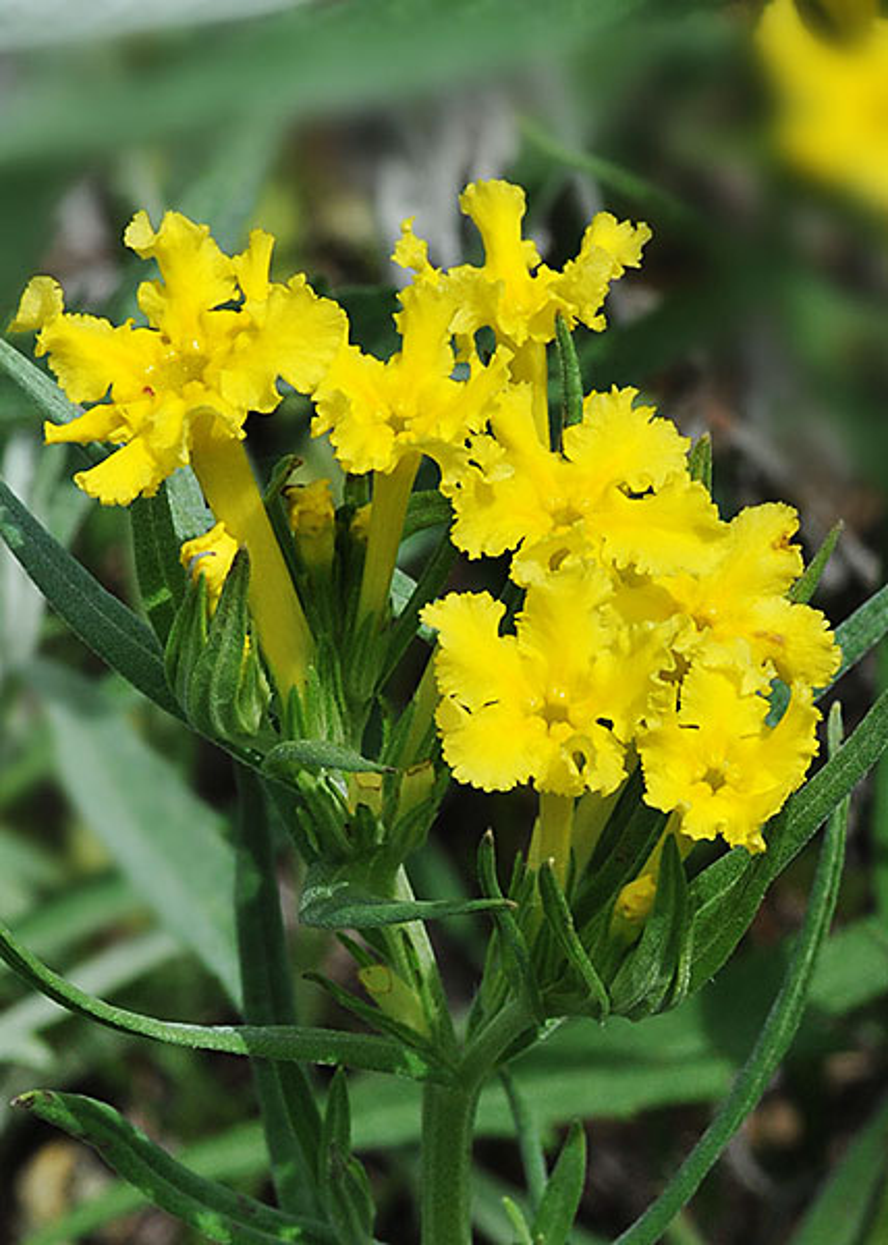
Can I get the width of the yellow flower cluster @ (563, 517) in m? A rough figure will do.
Answer:
About 0.06 meters
Can I get the width of the yellow corolla tube @ (193, 391) in m? A rough figure will do.
Answer:
About 0.02 meters
Now determine: the narrow lance-shaped leaf @ (272, 1003) or the yellow corolla tube @ (193, 391), which is farther from the camera?
Answer:
The narrow lance-shaped leaf
longest dimension the yellow corolla tube @ (193, 391)
Report lengths in m. A rough figure will do.
Answer:
About 0.03 meters
